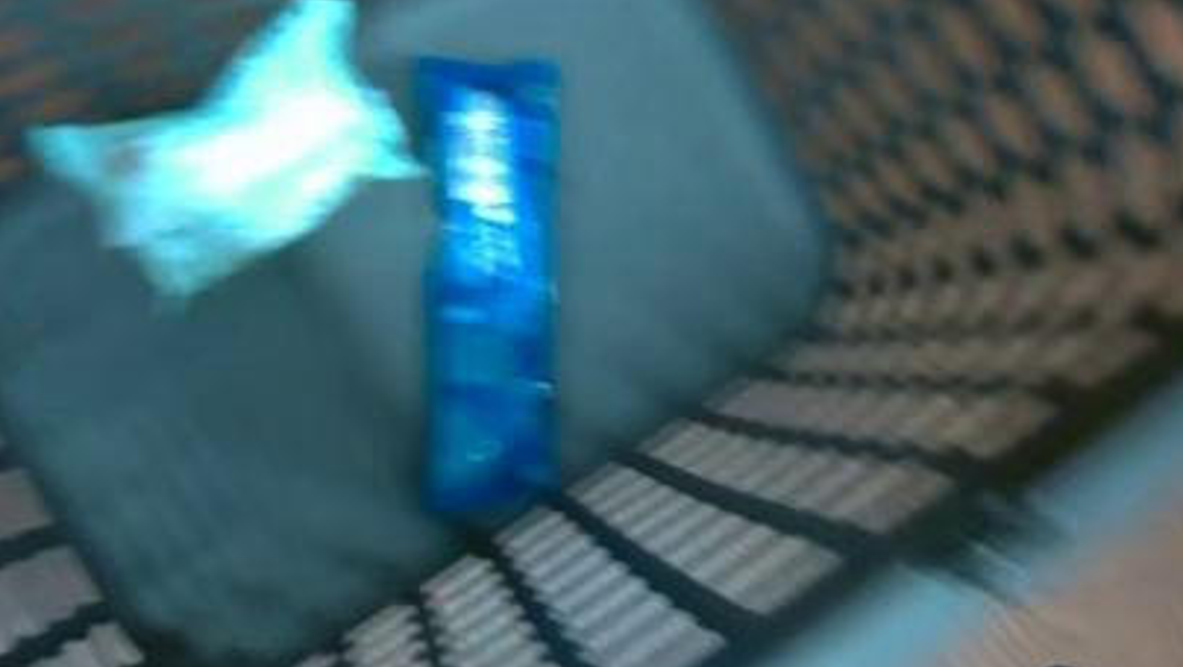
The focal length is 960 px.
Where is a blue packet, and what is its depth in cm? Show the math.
Location: (485, 104)
Opposite edges: (488, 66), (488, 512)
Span in pixels = 512 - 66 = 446 px
True span: about 19.3 cm
Distance = focal length * true span / span in pixels = 960 * 19.3 / 446 = 41.5 cm
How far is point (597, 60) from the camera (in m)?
0.453
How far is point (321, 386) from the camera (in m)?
0.416
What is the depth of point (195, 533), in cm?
40.2
